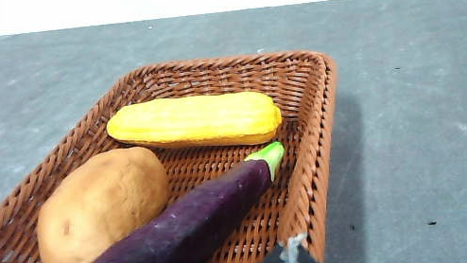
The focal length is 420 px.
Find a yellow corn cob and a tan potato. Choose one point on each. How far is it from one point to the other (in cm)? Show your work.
Yellow corn cob: at (243, 117), depth ≈ 32.8 cm
Tan potato: at (117, 191), depth ≈ 24.6 cm
Difference across the image ≈ 8.2 cm
Depth difference = 32.8 − 24.6 = 8.2 cm
Straight-line distance = √(difference across the image² + depth difference²) = √(8.2² + 8.2²) = 11.6 cm
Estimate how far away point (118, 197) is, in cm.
24.5
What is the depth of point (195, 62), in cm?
38.8
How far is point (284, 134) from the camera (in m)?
0.370
